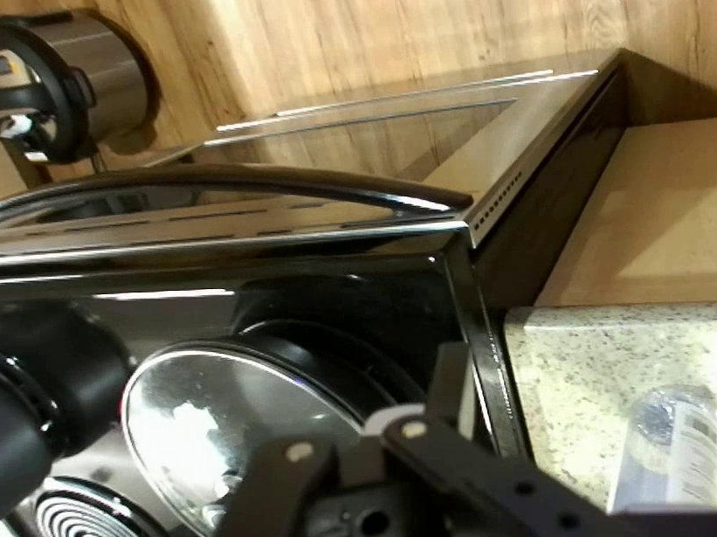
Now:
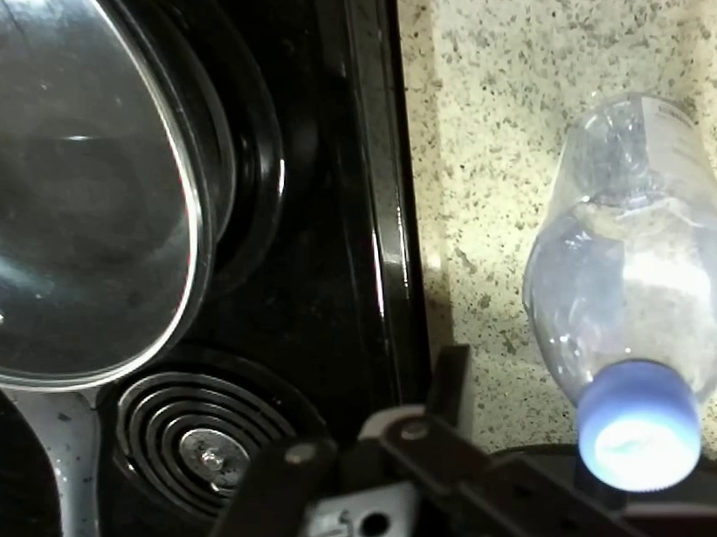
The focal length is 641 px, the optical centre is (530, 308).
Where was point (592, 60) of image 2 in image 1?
[634, 366]
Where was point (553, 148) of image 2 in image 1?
[618, 412]
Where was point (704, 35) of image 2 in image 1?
[705, 351]
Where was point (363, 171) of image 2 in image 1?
[496, 450]
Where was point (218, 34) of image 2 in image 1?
[407, 388]
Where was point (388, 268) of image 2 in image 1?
hidden
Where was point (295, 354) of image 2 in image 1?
out of view
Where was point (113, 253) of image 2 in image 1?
hidden
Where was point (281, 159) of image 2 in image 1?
hidden
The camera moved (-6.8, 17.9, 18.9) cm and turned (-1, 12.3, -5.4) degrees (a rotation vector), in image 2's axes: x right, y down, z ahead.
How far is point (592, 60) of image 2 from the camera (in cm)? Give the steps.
In image 1: (634, 366)
Lens distortion: small
Corrected for the turn = (634, 366) rotated by (1, -12.3, 5.4) degrees = (490, 357)
Shift in y = 357 - 60 = 297 px
Pixels from centre = 357 - 308 = 49 px
Depth = (focal length · move down - pixels from centre · move ahead) / shift = (641 · 17.9 - 49 · 18.9) / 297 = (11473.9 - 926.1) / 297 = 10547.8 / 297 = 35.5 cm
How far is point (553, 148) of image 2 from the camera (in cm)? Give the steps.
In image 1: (618, 412)
Lens distortion: small
Corrected for the turn = (618, 412) rotated by (1, -12.3, 5.4) degrees = (470, 401)
Shift in y = 401 - 148 = 253 px
Pixels from centre = 401 - 308 = 93 px
Depth = (focal length · move down - pixels from centre · move ahead) / shift = (641 · 17.9 - 93 · 18.9) / 253 = (11473.9 - 1757.7) / 253 = 9716.2 / 253 = 38.4 cm
